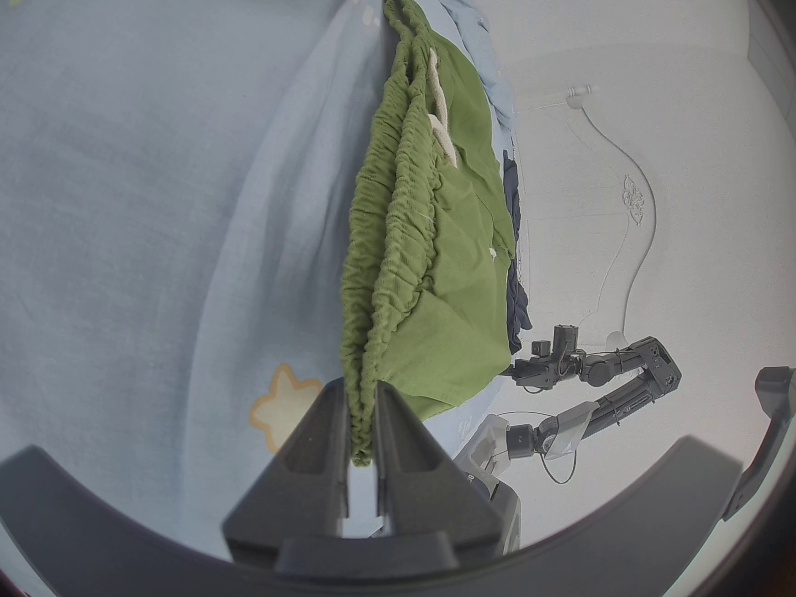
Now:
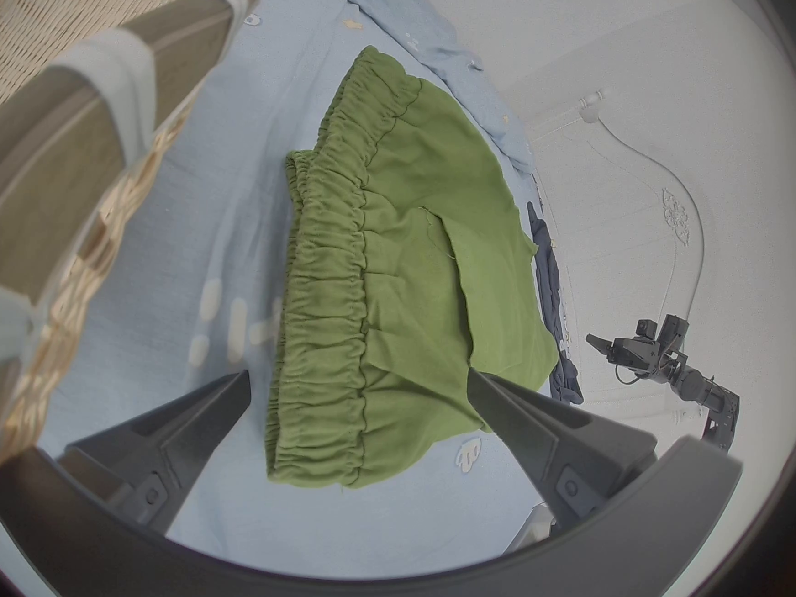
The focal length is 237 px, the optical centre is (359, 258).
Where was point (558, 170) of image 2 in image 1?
[535, 140]
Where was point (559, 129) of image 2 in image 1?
[543, 107]
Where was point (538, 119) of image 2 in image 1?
[527, 95]
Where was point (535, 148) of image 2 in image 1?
[519, 119]
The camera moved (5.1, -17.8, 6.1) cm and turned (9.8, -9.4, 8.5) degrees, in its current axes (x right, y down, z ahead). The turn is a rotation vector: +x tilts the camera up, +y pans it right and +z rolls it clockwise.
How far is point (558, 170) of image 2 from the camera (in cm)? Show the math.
Same point in image 1: (535, 140)
Lens distortion: too large to triangulate
Depth by eye ~ 86.4 cm
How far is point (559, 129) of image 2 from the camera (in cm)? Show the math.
Same point in image 1: (543, 107)
Lens distortion: too large to triangulate
Depth by eye ~ 86.8 cm
